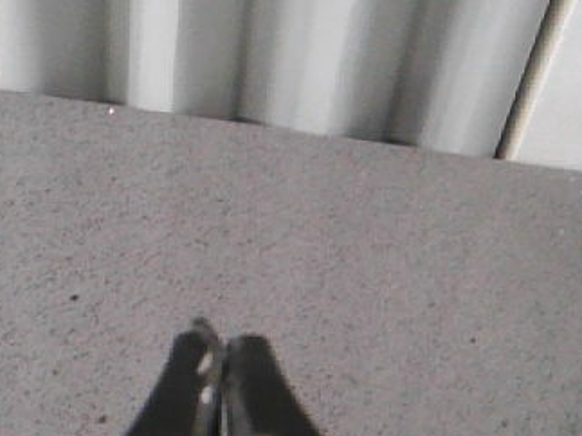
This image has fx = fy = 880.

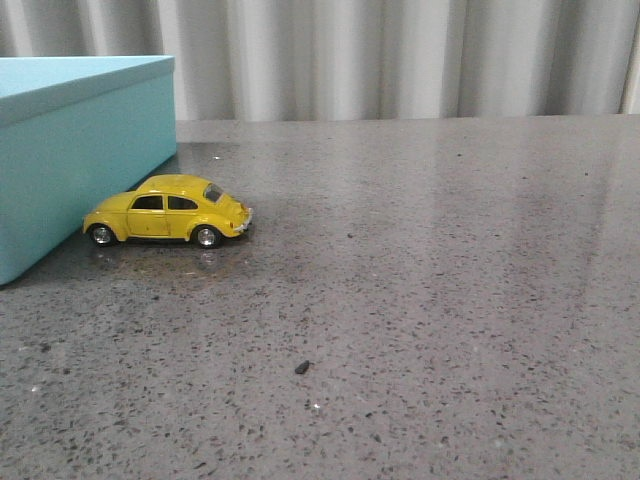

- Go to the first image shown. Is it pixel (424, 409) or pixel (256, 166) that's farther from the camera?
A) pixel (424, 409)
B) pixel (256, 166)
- B
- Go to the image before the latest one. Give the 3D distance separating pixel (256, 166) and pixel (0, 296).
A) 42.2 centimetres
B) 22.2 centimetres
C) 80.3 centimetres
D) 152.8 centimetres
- B
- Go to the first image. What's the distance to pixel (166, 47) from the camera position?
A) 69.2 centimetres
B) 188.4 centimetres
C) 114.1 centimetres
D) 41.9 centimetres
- A
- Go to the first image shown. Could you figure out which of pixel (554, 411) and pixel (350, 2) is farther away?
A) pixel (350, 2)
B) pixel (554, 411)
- A
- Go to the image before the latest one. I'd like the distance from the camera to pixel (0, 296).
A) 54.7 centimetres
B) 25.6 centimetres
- A
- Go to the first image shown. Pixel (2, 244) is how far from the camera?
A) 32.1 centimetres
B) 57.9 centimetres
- B
